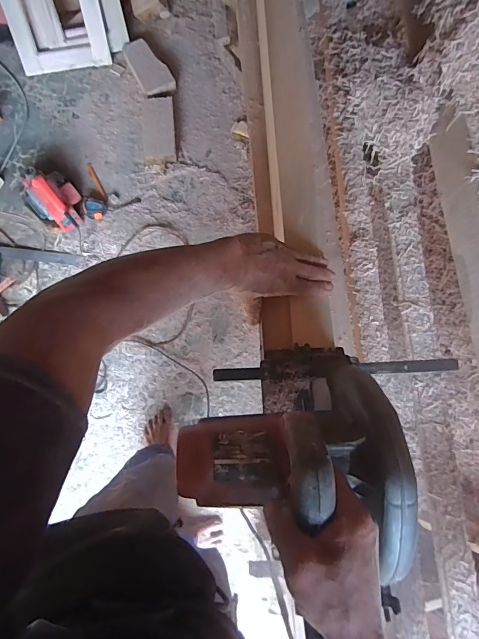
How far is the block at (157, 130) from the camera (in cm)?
148.9
